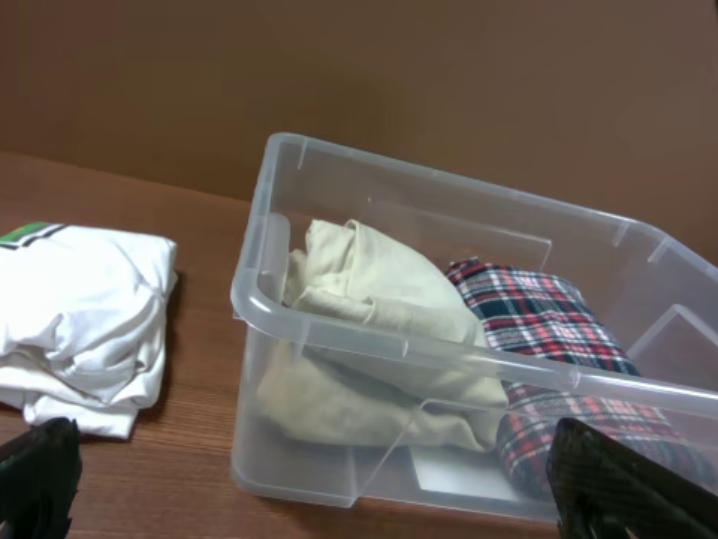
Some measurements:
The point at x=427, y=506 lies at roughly 12 inches from the camera.
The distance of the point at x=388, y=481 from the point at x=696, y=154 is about 24 inches.
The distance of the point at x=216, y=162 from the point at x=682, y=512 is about 23 inches.
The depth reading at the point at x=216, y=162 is 23 inches.
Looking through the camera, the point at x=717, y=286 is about 17 inches away.
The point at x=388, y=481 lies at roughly 11 inches from the camera.
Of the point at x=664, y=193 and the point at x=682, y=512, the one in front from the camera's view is the point at x=682, y=512.
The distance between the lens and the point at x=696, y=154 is 26 inches.
